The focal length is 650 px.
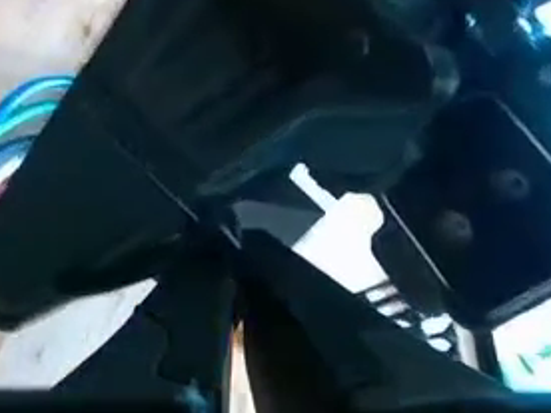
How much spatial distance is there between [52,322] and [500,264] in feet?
0.479

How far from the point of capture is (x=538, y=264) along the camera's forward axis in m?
0.154

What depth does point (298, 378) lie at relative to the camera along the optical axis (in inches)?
2.94

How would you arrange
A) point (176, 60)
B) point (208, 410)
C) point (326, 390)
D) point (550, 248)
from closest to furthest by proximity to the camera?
point (208, 410) → point (326, 390) → point (176, 60) → point (550, 248)

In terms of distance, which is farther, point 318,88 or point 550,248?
point 550,248

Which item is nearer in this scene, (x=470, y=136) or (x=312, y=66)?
(x=312, y=66)

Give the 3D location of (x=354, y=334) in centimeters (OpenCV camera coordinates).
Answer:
(0.8, 1.3, 7.1)

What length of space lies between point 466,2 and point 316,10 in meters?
0.043

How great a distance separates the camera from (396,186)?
0.171 m

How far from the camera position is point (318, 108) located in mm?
112

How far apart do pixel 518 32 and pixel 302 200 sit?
0.192ft

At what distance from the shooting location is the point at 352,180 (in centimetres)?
15.3

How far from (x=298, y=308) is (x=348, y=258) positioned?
40.8 cm

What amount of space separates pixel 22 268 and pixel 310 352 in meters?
0.045

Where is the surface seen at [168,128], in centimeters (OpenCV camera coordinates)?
(-1.8, -1.3, 10.4)

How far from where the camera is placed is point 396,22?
4.42 inches

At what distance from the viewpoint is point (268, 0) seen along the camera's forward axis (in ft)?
0.375

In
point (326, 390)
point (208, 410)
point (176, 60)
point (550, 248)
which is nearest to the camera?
point (208, 410)

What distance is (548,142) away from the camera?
0.145 m

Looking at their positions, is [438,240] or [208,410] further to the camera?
[438,240]

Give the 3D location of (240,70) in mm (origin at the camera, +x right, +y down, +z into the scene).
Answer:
(-6, -24, 112)

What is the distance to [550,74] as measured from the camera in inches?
5.82

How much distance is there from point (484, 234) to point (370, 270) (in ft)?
1.154
